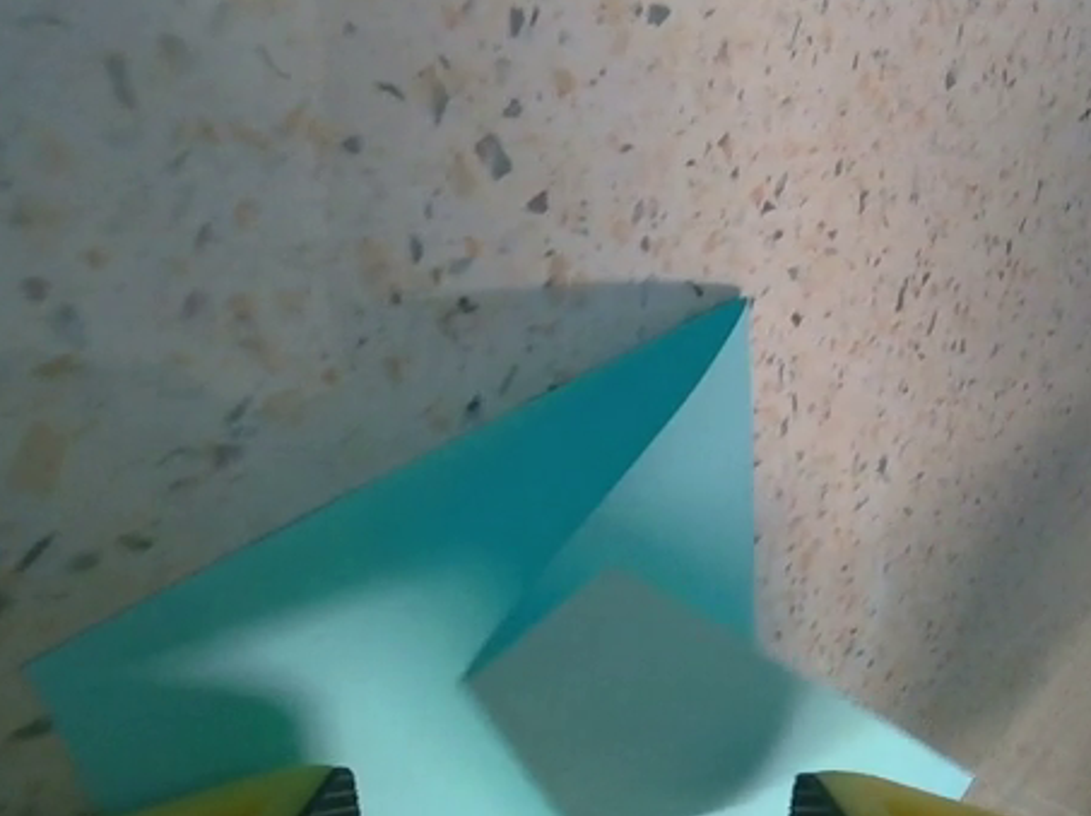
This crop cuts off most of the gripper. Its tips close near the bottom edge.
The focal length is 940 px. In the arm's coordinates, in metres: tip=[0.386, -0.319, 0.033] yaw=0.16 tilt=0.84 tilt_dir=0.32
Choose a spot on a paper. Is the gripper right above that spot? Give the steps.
Paper: pixel (328, 643)
Where the gripper would land: (441, 729)
Error right in the picture ≈ -0.013 m
Error up in the picture ≈ 0.017 m
Picture right, in the arm's axes = (cos(yaw), sin(yaw)) = (cos(0.16), sin(0.16)) = (0.987, 0.159)
Picture up, in the arm's axes = (-sin(yaw), cos(yaw)) = (-0.159, 0.987)
Move = error right * picture right + error up * picture up = -0.013 * (0.987, 0.159) + 0.017 * (-0.159, 0.987) = (-0.016, 0.015) m
Goal = tip + move = (0.386, -0.319) + (-0.016, 0.015) = (0.370, -0.304) m
Distance to move = sqrt((-0.016)^2 + 0.015^2) = 0.022 m
Lined up (within 0.02 m)? 0.022 >= 0.02, so no
